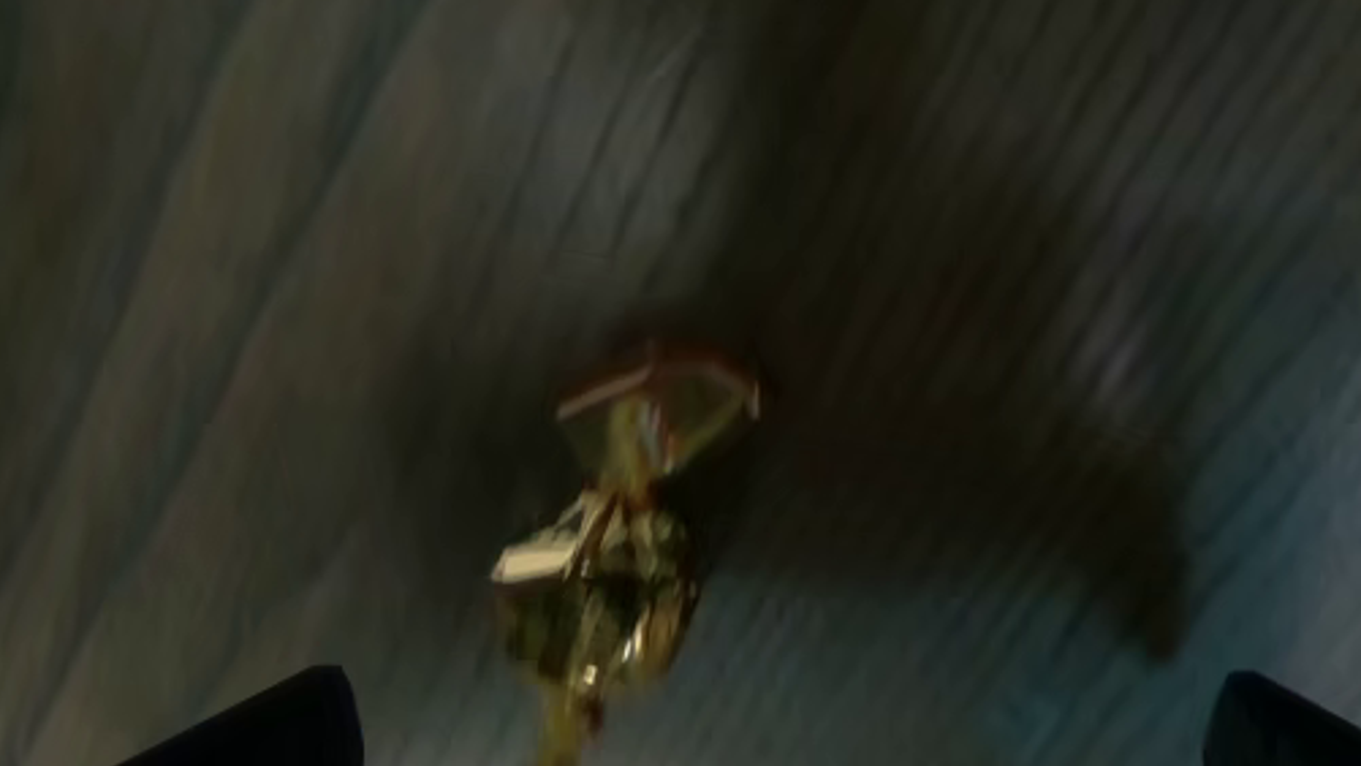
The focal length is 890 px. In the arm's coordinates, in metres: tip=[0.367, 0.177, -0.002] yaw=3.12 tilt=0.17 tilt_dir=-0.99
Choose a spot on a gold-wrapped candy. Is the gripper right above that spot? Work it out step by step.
Gold-wrapped candy: pixel (604, 585)
Going straight down, the gripper lands at: (807, 605)
Error right in the image ≈ -0.022 m
Error up in the image ≈ 0.009 m
Image right, in the arm's axes = (cos(yaw), sin(yaw)) = (cos(3.12), sin(3.12)) = (-1.000, 0.022)
Image up, in the arm's axes = (-sin(yaw), cos(yaw)) = (-0.022, -1.000)
Move = error right · image right + error up · image up = -0.022 · (-1.000, 0.022) + 0.009 · (-0.022, -1.000) = (0.022, -0.009) m
Goal = tip + move = (0.367, 0.177) + (0.022, -0.009) = (0.389, 0.168) m
Distance to move = √(0.022² + (-0.009)²) = 0.024 m
Lined up (within 0.02 m)? 0.024 ≥ 0.02, so no
